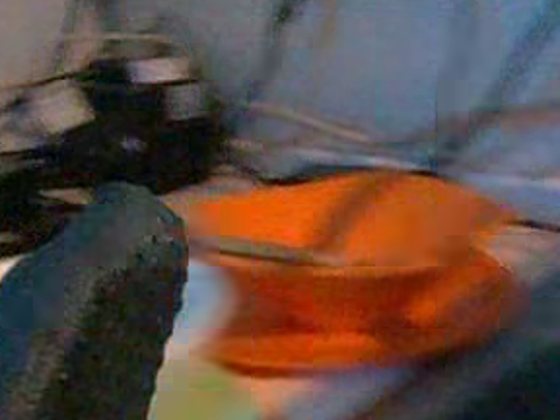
Is the point at (506,55) located more distant from the camera compared to the point at (275,315)?
Answer:
Yes.
Depth-wise, which is further back, the point at (527,300) or the point at (354,6)?
Answer:
The point at (354,6).
Does the point at (177,284) lie beyond 8 cm of the camera?
Answer:
Yes.
depth from camera for the point at (232,368)
Answer:
Approximately 44.5 cm.
